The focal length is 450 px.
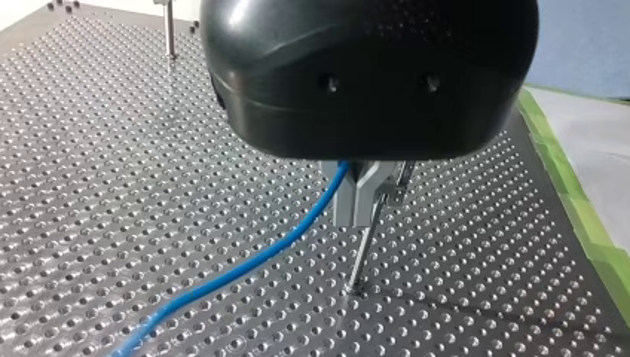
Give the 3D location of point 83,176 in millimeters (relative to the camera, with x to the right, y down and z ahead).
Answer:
(-238, -16, 457)

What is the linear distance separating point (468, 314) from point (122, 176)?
36.2 centimetres

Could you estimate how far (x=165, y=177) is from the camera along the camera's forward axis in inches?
18.62

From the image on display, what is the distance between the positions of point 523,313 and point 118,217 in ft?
1.243

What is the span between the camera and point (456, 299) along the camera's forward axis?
405 mm

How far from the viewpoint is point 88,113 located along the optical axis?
0.542m

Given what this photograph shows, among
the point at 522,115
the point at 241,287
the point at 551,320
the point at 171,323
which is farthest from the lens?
the point at 522,115

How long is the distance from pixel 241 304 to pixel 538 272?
0.291m

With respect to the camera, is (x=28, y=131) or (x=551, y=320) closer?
(x=551, y=320)

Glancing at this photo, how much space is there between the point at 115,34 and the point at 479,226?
62.3cm

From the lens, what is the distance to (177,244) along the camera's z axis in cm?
40.9

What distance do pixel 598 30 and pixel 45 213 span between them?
1032mm

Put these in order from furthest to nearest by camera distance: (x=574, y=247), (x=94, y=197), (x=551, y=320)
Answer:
(x=574, y=247) → (x=94, y=197) → (x=551, y=320)

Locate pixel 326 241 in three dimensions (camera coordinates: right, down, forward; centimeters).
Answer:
(0.6, 4.8, 43.6)

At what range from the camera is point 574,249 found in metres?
0.485

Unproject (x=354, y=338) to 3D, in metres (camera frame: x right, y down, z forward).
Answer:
(0.027, 0.115, 0.358)

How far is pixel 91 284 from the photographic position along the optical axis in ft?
1.180

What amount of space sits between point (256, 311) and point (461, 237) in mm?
230

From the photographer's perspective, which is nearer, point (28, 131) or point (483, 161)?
point (28, 131)

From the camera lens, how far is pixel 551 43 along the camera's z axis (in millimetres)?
940

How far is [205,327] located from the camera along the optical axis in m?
0.345

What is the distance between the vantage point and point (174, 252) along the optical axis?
39.7 centimetres

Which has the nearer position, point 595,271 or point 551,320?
point 551,320
